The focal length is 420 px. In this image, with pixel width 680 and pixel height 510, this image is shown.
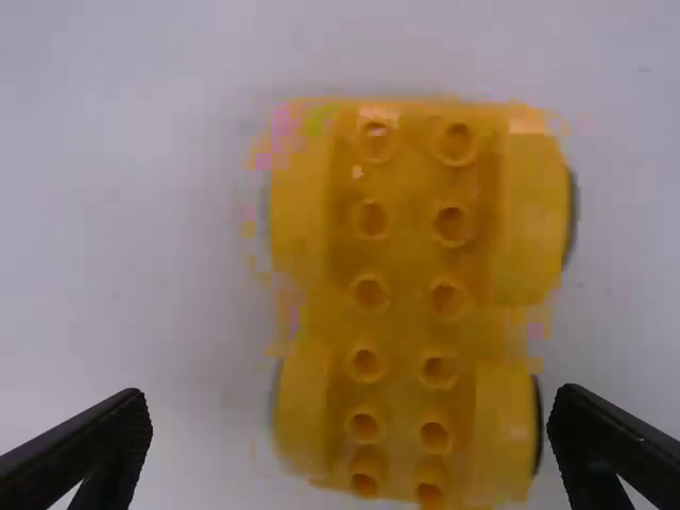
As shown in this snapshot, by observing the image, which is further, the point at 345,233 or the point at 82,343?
the point at 82,343

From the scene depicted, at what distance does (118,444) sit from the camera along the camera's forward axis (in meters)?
0.082

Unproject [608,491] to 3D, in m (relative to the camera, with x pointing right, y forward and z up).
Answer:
(0.050, 0.080, -0.045)

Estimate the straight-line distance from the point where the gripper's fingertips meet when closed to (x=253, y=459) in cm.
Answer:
6.0

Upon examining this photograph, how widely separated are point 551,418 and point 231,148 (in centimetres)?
10.5

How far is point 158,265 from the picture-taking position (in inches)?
4.92

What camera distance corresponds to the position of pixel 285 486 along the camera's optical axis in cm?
13.5

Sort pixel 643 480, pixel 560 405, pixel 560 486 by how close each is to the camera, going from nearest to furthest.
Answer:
pixel 643 480 → pixel 560 405 → pixel 560 486

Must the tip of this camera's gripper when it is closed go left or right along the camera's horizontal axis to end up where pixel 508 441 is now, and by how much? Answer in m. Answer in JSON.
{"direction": "right", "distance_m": 0.029}

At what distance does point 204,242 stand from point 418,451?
0.080 meters

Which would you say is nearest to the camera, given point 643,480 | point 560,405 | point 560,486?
point 643,480

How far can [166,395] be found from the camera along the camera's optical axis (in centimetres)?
13.6

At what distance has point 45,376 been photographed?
14.3cm

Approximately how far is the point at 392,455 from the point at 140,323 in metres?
0.090

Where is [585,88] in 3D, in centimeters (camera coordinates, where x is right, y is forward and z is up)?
(5.5, 9.5, 3.9)

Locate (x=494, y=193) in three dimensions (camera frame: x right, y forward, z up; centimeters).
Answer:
(2.7, 7.6, 1.2)

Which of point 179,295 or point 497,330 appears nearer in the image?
point 497,330

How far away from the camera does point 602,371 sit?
0.108 meters

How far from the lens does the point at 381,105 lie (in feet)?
0.264

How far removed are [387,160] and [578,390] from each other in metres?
0.062

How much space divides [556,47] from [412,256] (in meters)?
0.061

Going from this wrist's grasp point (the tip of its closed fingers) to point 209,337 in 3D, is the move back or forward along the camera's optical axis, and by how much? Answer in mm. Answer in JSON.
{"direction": "forward", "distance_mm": 33}

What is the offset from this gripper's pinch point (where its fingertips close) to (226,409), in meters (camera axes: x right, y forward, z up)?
(-0.040, 0.038, -0.014)

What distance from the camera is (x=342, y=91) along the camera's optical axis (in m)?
0.104

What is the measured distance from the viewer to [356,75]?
103 mm

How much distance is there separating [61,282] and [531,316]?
0.144 metres

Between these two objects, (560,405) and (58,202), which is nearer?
(560,405)
